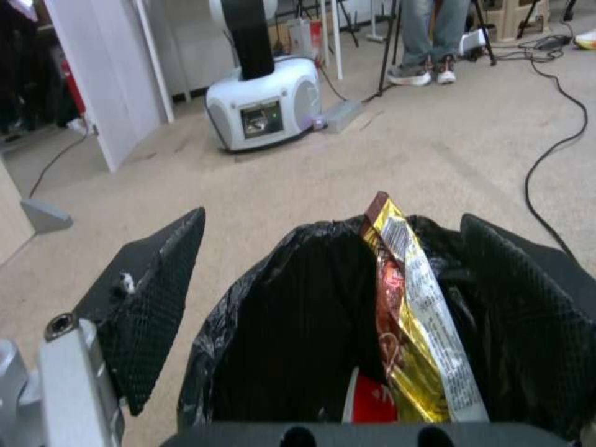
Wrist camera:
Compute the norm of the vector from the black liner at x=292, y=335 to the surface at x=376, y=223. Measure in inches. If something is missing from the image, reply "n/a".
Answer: 5.1
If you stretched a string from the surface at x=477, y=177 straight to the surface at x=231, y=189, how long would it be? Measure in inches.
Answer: 32.8
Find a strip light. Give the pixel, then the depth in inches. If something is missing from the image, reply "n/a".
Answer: n/a
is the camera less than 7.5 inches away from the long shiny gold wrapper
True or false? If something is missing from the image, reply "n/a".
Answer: False
